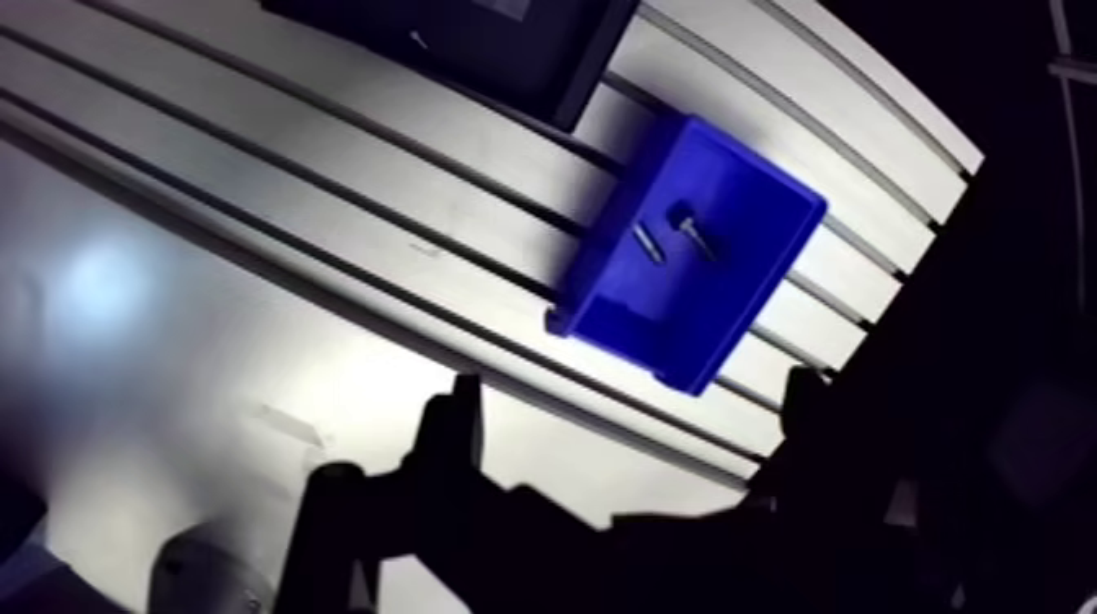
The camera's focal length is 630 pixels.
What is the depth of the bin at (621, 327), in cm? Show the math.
Real span ≈ 11.6 cm
Edge pixels: (603, 212), (765, 303)
Span in pixels = √((765 − 603)² + (303 − 212)²) = 186 px
Depth = focal length × real span ÷ span in pixels = 630 × 11.6 ÷ 186 = 39.3 cm
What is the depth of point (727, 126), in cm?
38.5
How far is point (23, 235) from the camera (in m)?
0.403
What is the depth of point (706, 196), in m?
0.406
